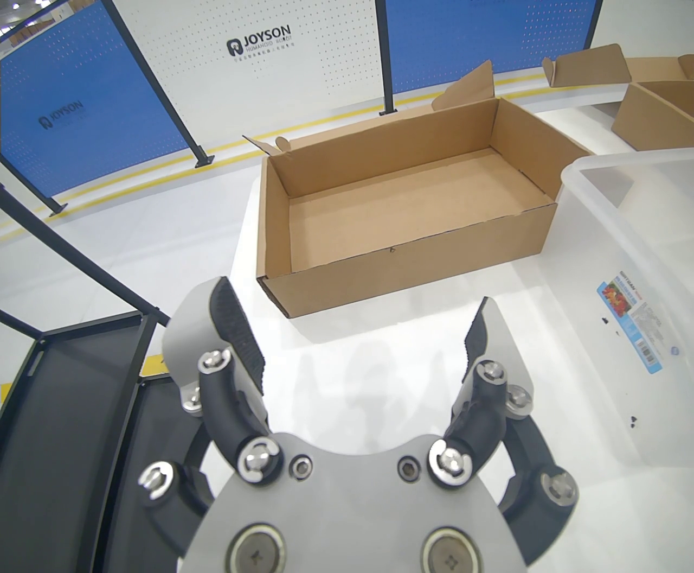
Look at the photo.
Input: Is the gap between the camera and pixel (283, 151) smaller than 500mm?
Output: yes
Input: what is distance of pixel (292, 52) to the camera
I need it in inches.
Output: 54.3in
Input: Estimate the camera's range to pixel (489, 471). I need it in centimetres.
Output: 16.1cm
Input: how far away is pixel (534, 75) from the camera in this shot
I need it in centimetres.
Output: 153.6cm
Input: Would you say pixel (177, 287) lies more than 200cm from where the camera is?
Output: no
